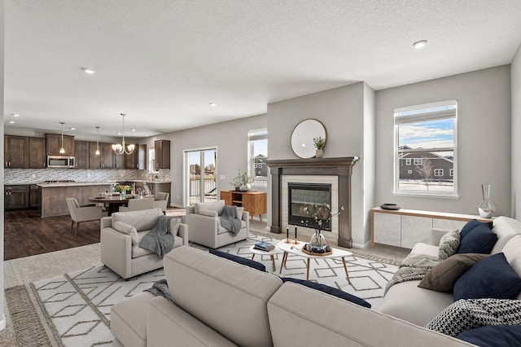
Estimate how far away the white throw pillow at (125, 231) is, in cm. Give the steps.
Edge pixels: (113, 222), (138, 243)
Real size ≈ 38.7 cm
Apparent size = √((138 − 113)² + (243 − 222)²) = 33 px
Focal length ≈ 260 px
Depth = focal length × real size ÷ apparent size = 260 × 38.7 ÷ 33 = 304.9 cm
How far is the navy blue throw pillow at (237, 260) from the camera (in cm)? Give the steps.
Edge pixels: (209, 249), (266, 269)
Real size ≈ 34.3 cm
Apparent size = √((266 − 209)² + (269 − 249)²) = 60 px
Depth = focal length × real size ÷ apparent size = 260 × 34.3 ÷ 60 = 148.6 cm
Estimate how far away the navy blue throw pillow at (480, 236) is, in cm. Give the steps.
Edge pixels: (461, 239), (497, 239)
Real size ≈ 31.0 cm
Apparent size = 497 − 461 = 36 px
Depth = focal length × real size ÷ apparent size = 260 × 31.0 ÷ 36 = 223.9 cm
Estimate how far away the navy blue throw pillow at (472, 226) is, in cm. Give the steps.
Edge pixels: (459, 233), (492, 223)
Real size ≈ 34.7 cm
Apparent size = √((492 − 459)² + (233 − 223)²) = 34 px
Depth = focal length × real size ÷ apparent size = 260 × 34.7 ÷ 34 = 265.4 cm
